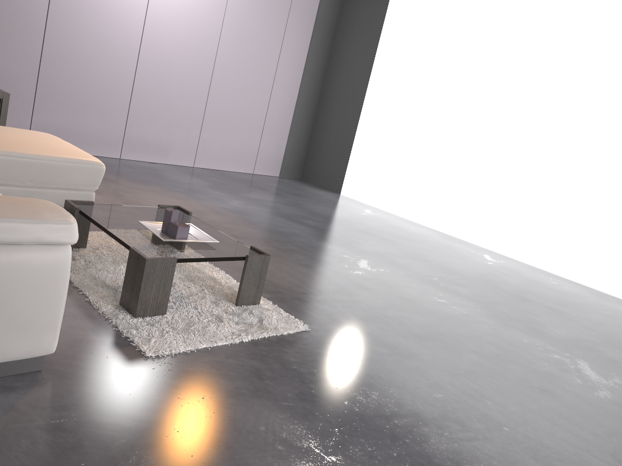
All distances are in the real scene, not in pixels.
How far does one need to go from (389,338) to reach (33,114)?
176 inches

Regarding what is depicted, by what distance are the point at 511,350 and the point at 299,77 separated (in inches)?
219

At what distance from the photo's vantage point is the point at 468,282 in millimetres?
4399

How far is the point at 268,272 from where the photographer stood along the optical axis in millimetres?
3402

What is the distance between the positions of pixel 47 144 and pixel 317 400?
2659 mm

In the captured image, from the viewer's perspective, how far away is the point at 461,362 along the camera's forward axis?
2711 mm

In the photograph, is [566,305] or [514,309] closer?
[514,309]

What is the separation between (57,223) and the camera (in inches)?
65.2

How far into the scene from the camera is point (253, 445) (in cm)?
166

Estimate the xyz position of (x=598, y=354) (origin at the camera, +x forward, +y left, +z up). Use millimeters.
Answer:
(3376, -1805, -927)

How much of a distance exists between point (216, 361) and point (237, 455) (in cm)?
56

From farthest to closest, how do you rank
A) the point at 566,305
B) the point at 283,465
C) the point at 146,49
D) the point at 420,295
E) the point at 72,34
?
1. the point at 146,49
2. the point at 72,34
3. the point at 566,305
4. the point at 420,295
5. the point at 283,465

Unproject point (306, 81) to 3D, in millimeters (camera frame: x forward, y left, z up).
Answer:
(7882, 67, 1840)

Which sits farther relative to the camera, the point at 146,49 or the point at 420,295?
the point at 146,49

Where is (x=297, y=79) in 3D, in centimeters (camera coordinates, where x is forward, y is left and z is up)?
(772, 20, 182)

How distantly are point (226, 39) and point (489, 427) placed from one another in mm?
5759

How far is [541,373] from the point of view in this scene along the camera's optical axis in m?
2.82

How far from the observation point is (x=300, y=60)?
767 cm

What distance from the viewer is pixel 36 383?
1705 mm

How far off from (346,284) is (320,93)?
511 cm

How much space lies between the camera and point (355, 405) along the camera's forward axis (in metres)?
2.05

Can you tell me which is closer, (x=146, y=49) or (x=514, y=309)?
(x=514, y=309)

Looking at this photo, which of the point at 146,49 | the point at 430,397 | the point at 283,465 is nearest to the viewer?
the point at 283,465
